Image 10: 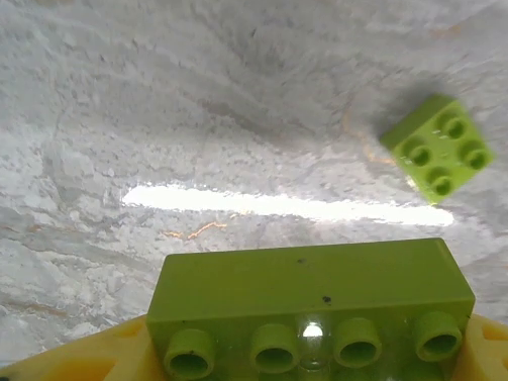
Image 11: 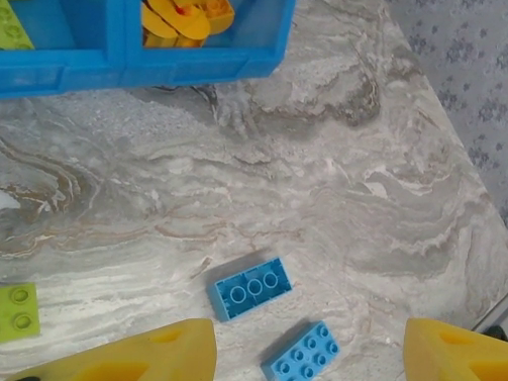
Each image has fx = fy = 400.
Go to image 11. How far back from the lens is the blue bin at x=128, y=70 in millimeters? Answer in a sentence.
From the look of it, the blue bin at x=128, y=70 is 302 mm from the camera.

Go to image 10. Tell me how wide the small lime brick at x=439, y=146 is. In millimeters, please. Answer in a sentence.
Width-wise, the small lime brick at x=439, y=146 comes in at 32 mm.

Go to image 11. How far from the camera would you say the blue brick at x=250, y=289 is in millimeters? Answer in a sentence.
From the lens, the blue brick at x=250, y=289 is about 330 mm away.

